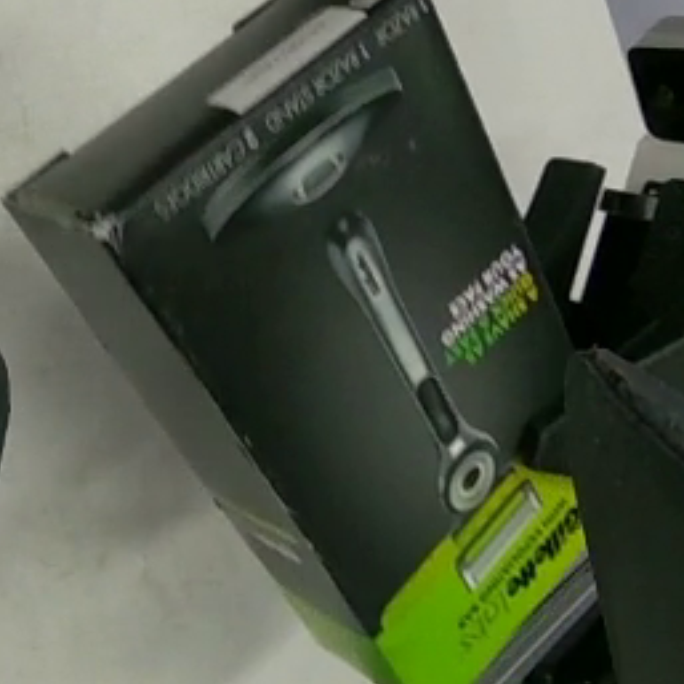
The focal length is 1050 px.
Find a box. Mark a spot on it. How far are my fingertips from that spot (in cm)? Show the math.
Where the fingertips would meet: at (289, 364), depth ≈ 14.9 cm
Box: at (291, 246), depth ≈ 23.4 cm
Ahead = object depth - fingertip depth = 23.4 - 14.9 = 8.5 cm
Right of the fingertips ≈ -0.2 cm
Down from the fingertips ≈ -1.6 cm
Straight-line distance = √(ahead² + right² + down²) = √(8.5² + (-0.2)² + (-1.6)²) = 8.7 cm
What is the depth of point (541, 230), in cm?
37.9
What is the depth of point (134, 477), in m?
0.412
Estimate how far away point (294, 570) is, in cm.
27.7
